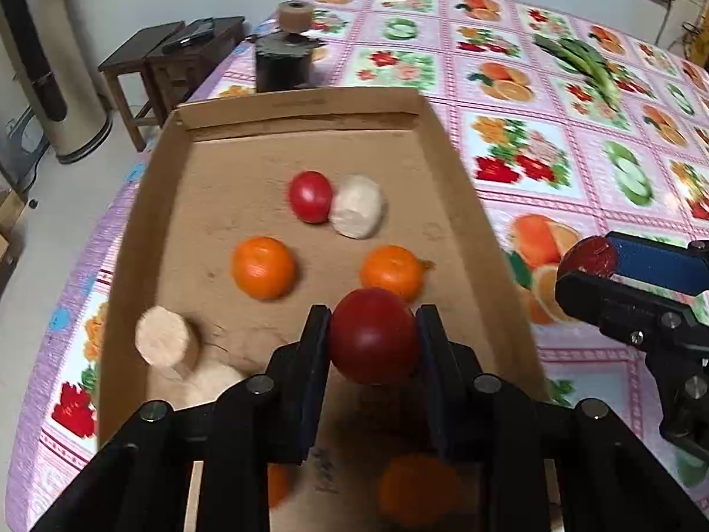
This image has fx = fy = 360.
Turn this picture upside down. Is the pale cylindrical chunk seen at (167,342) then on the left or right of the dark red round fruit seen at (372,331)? right
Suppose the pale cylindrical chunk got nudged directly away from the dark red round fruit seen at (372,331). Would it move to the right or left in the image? left
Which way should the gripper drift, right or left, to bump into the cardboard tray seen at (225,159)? left
